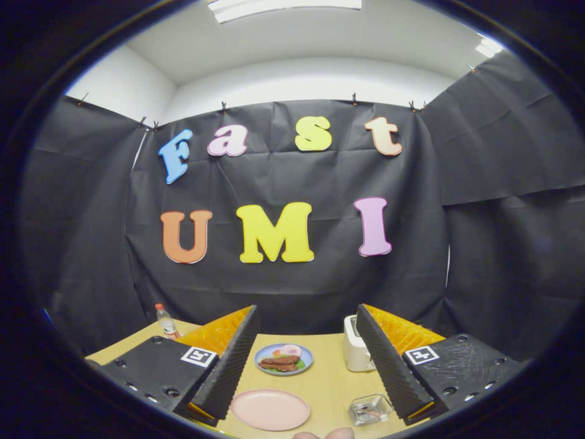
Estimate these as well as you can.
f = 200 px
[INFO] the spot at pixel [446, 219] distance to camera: 31.5 in.
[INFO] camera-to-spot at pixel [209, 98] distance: 42.7 in.
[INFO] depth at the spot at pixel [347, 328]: 19.5 in.
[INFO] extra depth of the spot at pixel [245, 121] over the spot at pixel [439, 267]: 8.7 in.
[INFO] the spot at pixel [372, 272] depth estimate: 31.9 in.
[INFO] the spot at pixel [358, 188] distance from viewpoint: 35.0 in.
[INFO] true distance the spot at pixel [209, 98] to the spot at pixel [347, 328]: 68.1 in.
